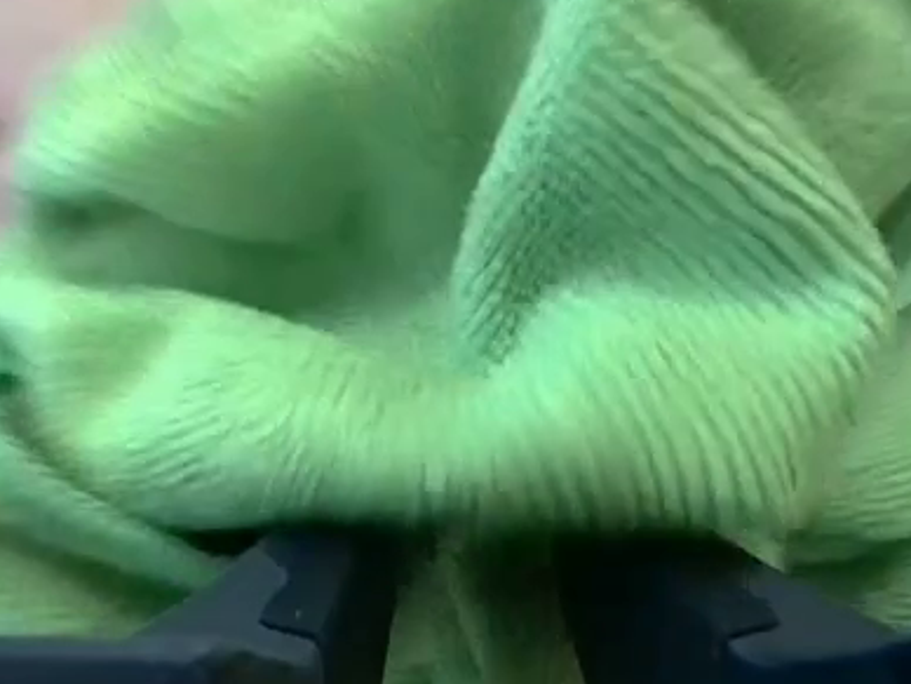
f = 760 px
- My fingers vs the green cloth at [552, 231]: how far apart, left to right (inches)?
- Right by 0.2 inches.
- How much up-down offset separates the green cloth from the TCP's approach line in the tool frame (inches)?
- Up by 1.6 inches.
